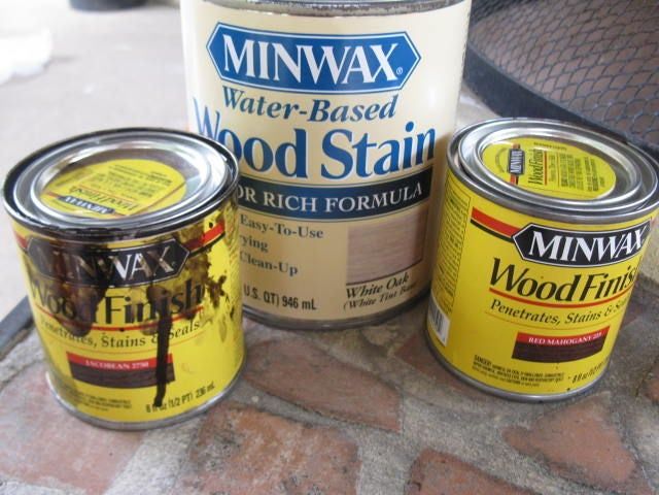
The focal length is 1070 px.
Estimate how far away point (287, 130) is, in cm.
38.7
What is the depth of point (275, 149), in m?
0.393
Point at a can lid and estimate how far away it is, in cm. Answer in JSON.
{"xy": [118, 180], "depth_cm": 37.7}
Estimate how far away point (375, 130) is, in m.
0.390
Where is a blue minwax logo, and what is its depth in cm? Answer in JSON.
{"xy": [312, 60], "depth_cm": 37.1}
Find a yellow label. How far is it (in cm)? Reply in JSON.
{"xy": [140, 318], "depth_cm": 35.8}
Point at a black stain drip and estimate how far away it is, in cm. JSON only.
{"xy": [161, 343], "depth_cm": 36.7}
